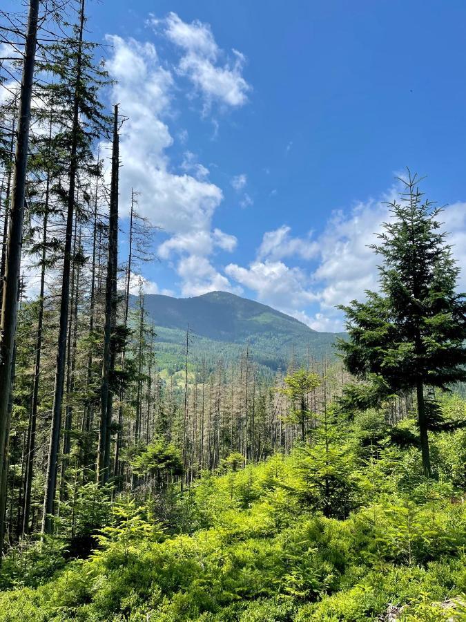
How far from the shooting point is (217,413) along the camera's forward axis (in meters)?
52.7

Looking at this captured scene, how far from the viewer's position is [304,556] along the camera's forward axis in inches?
244

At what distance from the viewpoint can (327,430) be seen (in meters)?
8.23

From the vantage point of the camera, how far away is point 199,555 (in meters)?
6.75

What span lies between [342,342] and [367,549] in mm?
6953

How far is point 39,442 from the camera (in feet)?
51.7

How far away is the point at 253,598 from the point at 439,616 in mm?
3084

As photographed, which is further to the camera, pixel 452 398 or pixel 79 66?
pixel 452 398

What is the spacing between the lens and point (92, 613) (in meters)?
5.05

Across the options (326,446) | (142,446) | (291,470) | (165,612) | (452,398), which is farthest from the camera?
(452,398)

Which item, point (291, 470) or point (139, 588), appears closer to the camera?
point (139, 588)

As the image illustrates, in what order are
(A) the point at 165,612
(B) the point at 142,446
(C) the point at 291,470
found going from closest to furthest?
1. (A) the point at 165,612
2. (C) the point at 291,470
3. (B) the point at 142,446

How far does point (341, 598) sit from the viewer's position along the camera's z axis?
4828 mm

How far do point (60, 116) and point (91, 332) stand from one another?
29.1 feet

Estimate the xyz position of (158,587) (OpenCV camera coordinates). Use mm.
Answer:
(-1362, 5050, 5562)

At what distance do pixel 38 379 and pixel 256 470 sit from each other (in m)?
12.6

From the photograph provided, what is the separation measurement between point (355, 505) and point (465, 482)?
5439 millimetres

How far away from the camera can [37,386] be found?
13.9 meters

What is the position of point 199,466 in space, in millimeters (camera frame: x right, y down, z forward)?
(-5404, 24759, 48656)

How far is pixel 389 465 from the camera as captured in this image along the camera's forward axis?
11.2 metres

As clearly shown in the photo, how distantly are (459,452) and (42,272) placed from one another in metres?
18.6

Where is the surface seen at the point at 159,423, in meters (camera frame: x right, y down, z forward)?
(-9.38, 14.34, 38.69)

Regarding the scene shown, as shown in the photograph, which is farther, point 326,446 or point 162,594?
point 326,446
